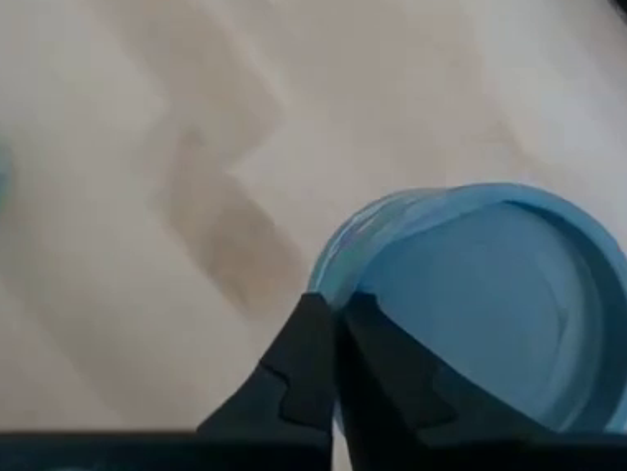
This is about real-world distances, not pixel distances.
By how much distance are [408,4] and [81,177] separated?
0.218 m

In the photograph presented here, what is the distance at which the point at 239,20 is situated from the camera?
1.008ft

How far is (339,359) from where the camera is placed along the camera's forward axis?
3.46 inches

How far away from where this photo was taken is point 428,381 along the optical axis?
7.1 cm

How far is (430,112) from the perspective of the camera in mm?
322

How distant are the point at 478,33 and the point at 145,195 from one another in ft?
0.719

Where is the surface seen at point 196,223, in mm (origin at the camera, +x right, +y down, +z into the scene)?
(-68, -7, 307)

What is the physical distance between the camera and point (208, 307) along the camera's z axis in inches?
12.17

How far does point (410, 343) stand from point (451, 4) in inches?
11.50

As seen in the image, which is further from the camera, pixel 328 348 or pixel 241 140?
pixel 241 140

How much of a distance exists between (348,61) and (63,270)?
0.206 meters

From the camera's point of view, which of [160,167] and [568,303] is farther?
[160,167]

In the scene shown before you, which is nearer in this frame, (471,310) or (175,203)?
(471,310)

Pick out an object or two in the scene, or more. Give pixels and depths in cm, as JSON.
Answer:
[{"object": "held can", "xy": [520, 315], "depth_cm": 12.9}]

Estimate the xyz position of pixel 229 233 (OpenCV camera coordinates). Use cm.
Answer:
(-4.9, -0.2, 31.0)

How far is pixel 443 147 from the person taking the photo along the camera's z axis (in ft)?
1.062

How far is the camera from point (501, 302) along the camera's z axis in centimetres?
12.7

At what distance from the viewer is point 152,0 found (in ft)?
0.988
